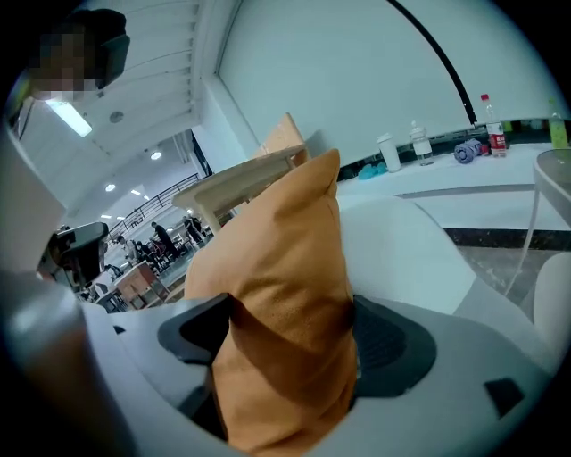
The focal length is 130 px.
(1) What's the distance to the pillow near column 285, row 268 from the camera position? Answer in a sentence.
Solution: The z-distance from the camera to the pillow near column 285, row 268 is 7.4 centimetres.
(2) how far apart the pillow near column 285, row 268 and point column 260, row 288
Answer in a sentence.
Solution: The distance of the pillow near column 285, row 268 from point column 260, row 288 is about 1.9 centimetres.
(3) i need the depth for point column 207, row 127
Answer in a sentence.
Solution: Point column 207, row 127 lies at roughly 188.4 centimetres from the camera.
